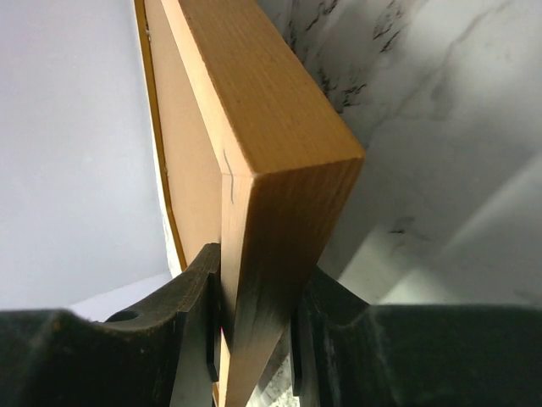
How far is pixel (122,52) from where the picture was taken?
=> 0.496 m
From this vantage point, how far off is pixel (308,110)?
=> 0.068 m
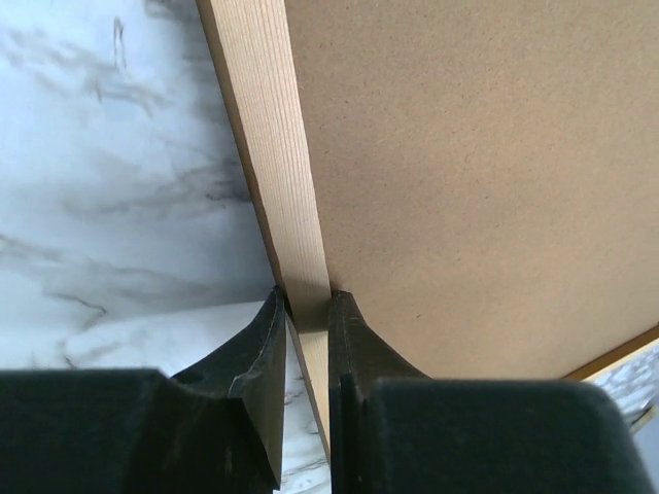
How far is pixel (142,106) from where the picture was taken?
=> 0.100 m
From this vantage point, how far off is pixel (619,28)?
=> 0.133 m
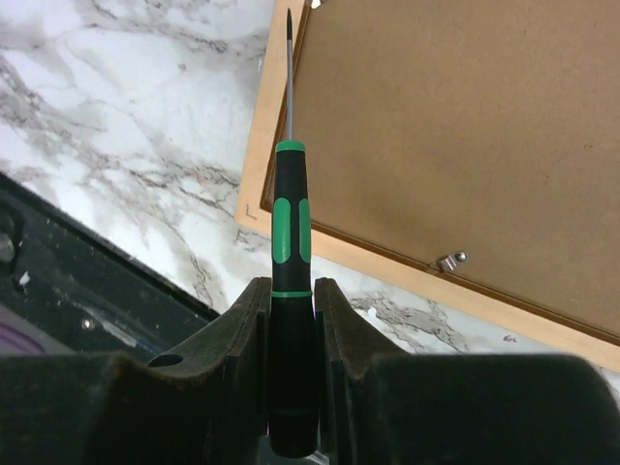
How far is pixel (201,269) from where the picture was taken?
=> 0.280 m
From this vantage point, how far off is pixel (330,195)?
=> 0.216 m
